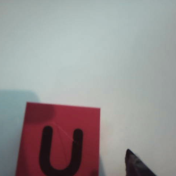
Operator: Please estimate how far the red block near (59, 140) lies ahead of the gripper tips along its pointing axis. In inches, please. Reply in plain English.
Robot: Still 0.4 inches.
